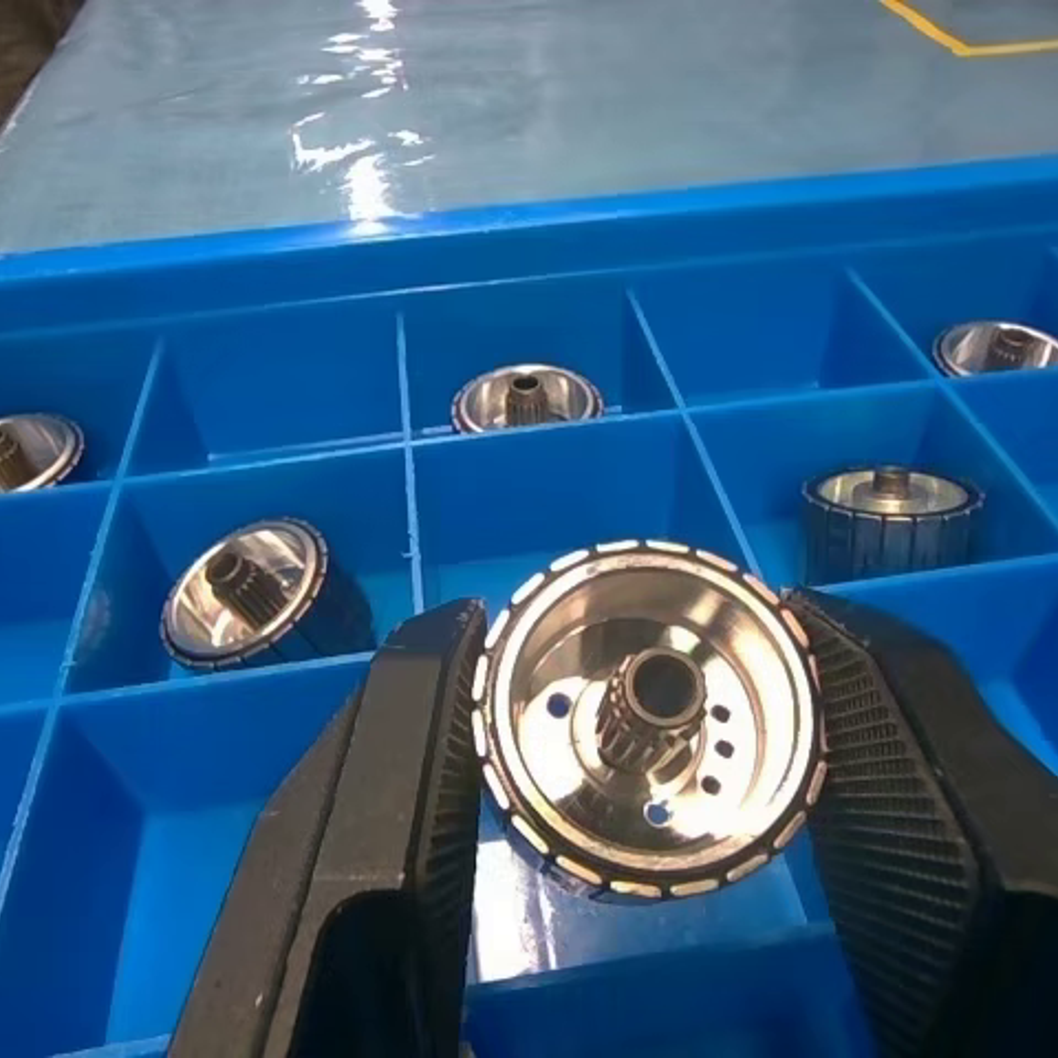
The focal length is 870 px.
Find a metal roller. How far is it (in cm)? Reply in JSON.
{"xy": [646, 726], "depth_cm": 8.2}
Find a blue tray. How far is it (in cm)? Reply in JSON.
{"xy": [54, 792], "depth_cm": 12.5}
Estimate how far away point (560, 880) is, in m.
0.08
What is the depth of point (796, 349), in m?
0.22
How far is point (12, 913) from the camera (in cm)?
11.1
